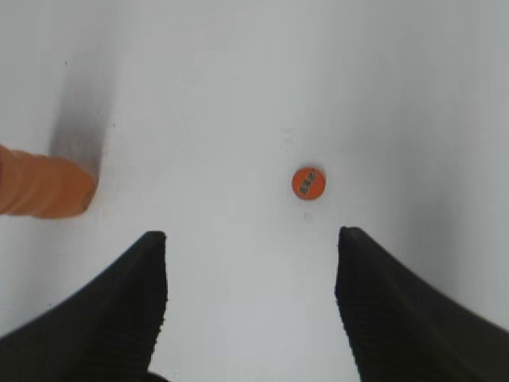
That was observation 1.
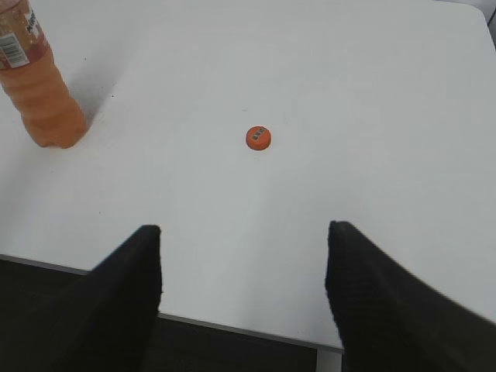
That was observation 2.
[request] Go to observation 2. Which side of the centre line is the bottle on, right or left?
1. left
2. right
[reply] 1
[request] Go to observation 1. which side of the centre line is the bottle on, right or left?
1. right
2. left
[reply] 2
